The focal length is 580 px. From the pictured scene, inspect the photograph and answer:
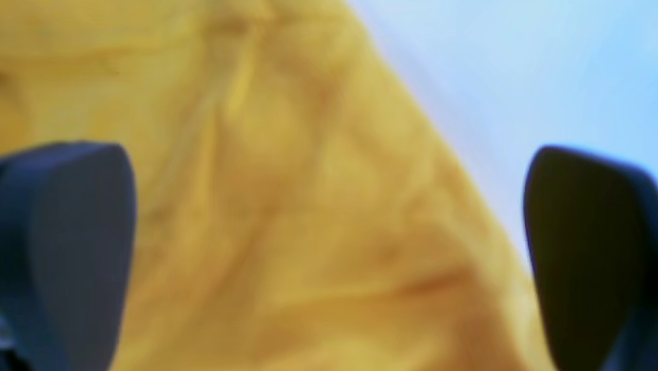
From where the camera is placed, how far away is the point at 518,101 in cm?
17.4

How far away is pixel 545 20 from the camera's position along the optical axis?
174mm

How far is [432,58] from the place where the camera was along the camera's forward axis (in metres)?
0.176

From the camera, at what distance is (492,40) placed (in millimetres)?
175

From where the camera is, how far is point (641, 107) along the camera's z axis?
0.562 feet

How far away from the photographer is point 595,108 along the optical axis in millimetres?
173
